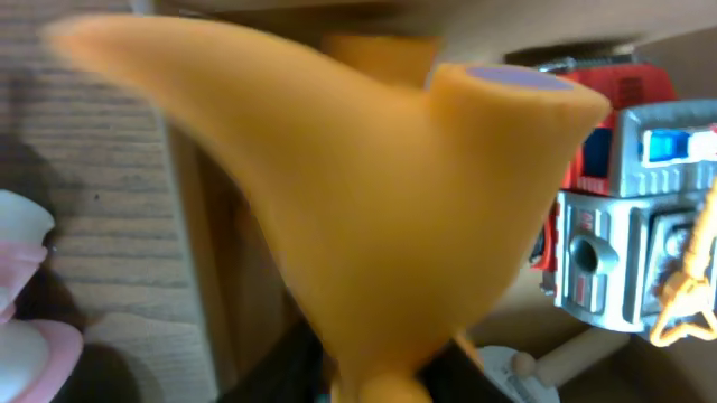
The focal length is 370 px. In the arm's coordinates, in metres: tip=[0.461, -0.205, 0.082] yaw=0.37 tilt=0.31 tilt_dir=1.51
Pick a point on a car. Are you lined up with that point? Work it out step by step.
Car: at (639, 224)
Where the gripper would land: (357, 330)
Error right in the image ≈ 0.093 m
Error up in the image ≈ 0.023 m
Image right, in the arm's axes = (cos(yaw), sin(yaw)) = (cos(0.37), sin(0.37)) = (0.932, 0.362)
Image up, in the arm's axes = (-sin(yaw), cos(yaw)) = (-0.362, 0.932)
Move = error right · image right + error up · image up = 0.093 · (0.932, 0.362) + 0.023 · (-0.362, 0.932) = (0.078, 0.055) m
Target = tip + move = (0.461, -0.205) + (0.078, 0.055) = (0.539, -0.150) m
Distance to move = √(0.078² + 0.055²) = 0.095 m
Lined up (within 0.02 m)? 0.095 ≥ 0.02, so no
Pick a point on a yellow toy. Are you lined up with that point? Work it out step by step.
Yellow toy: at (370, 203)
Where the gripper would land: (357, 330)
Error right in the image ≈ 0.000 m
Error up in the image ≈ 0.036 m
Image right, in the arm's axes = (cos(yaw), sin(yaw)) = (cos(0.37), sin(0.37)) = (0.932, 0.362)
Image up, in the arm's axes = (-sin(yaw), cos(yaw)) = (-0.362, 0.932)
Move = error right · image right + error up · image up = 0.000 · (0.932, 0.362) + 0.036 · (-0.362, 0.932) = (-0.013, 0.034) m
Target = tip + move = (0.461, -0.205) + (-0.013, 0.034) = (0.448, -0.171) m
Distance to move = √((-0.013)² + 0.034²) = 0.036 m
Lined up (within 0.02 m)? 0.036 ≥ 0.02, so no
